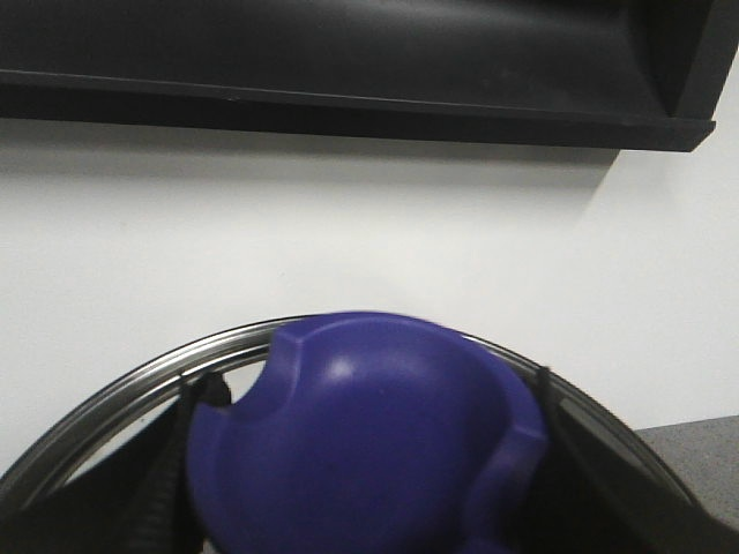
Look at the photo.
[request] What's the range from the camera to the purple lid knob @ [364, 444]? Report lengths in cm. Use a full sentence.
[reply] The range from the camera to the purple lid knob @ [364, 444] is 10.7 centimeters.
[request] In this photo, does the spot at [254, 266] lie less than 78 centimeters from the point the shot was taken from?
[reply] yep
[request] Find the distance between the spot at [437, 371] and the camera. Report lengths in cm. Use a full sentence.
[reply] The distance from the camera to the spot at [437, 371] is 11.6 centimeters.
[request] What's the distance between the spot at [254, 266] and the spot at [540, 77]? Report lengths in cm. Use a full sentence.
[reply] The distance of the spot at [254, 266] from the spot at [540, 77] is about 22.5 centimeters.
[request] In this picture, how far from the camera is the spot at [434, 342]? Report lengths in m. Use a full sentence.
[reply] The depth of the spot at [434, 342] is 0.117 meters.
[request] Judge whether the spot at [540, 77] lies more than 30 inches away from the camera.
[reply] nope
